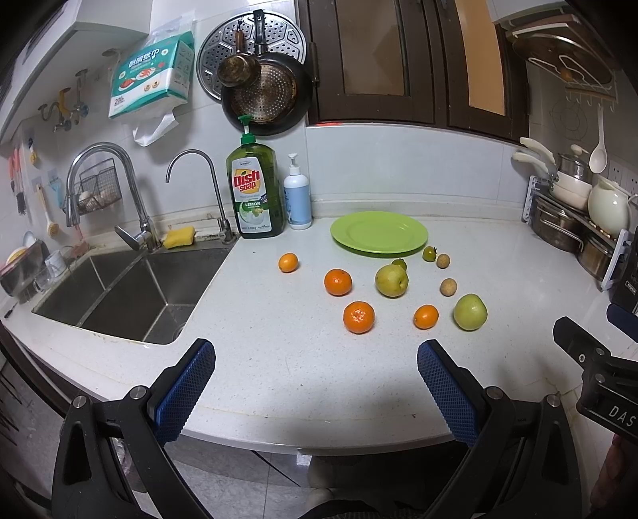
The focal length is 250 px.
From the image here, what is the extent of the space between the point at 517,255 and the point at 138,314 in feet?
3.403

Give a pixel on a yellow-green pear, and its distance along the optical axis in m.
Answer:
(391, 280), 0.348 m

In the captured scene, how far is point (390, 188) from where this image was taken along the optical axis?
0.625 metres

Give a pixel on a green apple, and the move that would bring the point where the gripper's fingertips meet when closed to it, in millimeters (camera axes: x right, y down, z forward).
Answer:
(470, 312), offset (204, 19, 144)

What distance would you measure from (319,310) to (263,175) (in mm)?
326

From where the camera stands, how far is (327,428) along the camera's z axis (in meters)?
0.210

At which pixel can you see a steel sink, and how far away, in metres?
[120,295], 0.517 metres

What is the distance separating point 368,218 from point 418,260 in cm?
20.2

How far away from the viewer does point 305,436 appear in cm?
20.3

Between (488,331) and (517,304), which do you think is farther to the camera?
(517,304)

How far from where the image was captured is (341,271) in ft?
1.244

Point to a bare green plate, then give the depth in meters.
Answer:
[379,233], 0.552 meters

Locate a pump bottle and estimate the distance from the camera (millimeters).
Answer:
(296, 195), 554 millimeters

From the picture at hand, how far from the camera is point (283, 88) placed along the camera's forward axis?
1.479ft

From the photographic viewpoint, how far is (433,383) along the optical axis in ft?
0.291

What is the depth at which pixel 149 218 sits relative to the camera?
0.609 meters

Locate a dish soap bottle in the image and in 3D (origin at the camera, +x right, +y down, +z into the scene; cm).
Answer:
[255,191], at (-13.6, -17.9, 51.6)

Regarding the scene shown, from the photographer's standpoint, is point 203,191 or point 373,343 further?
point 203,191

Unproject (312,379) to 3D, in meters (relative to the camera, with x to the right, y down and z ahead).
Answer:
(-0.004, 0.123, 0.262)

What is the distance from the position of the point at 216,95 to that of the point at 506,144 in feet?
2.769

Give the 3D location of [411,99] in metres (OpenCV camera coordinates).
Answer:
(0.270, -0.486, 0.531)

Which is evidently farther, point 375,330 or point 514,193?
point 514,193

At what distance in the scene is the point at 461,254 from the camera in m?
0.462
